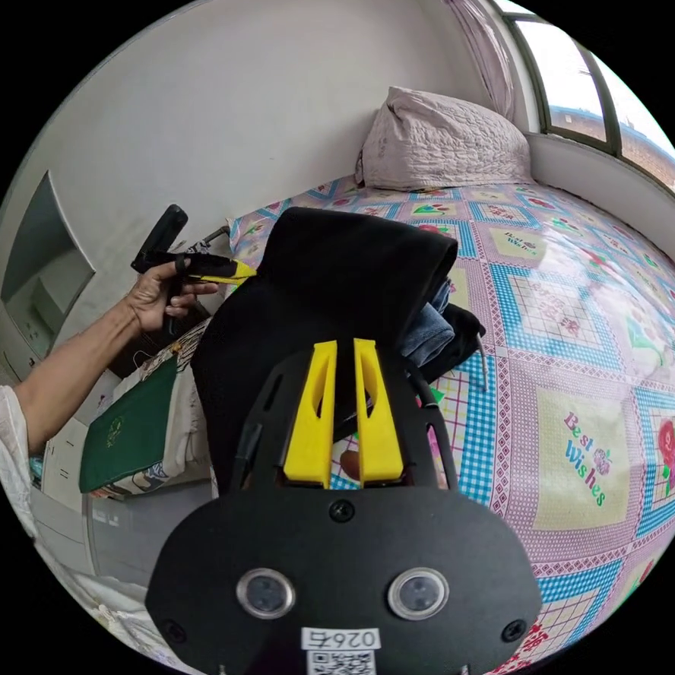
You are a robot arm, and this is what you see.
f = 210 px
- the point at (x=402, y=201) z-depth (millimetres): 813
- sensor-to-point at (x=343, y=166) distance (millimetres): 1107
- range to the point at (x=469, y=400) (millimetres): 229
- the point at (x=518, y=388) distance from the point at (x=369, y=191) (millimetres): 1262
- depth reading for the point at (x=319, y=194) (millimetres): 1211
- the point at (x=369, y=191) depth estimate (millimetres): 1082
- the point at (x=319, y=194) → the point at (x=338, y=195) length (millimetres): 122
